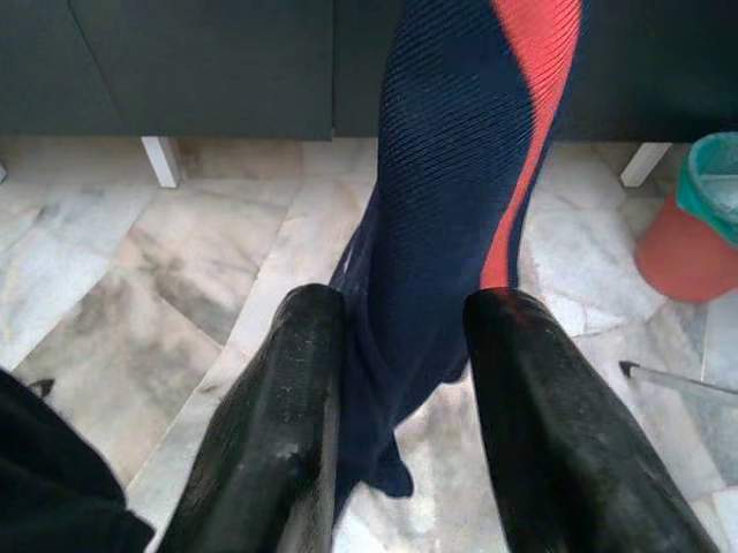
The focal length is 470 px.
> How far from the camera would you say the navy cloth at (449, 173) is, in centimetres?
about 7.1 cm
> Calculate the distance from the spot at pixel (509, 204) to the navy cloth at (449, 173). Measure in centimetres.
about 1.4 cm
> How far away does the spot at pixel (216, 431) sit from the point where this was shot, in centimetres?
about 6.1 cm
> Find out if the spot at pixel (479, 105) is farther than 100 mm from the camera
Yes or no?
no
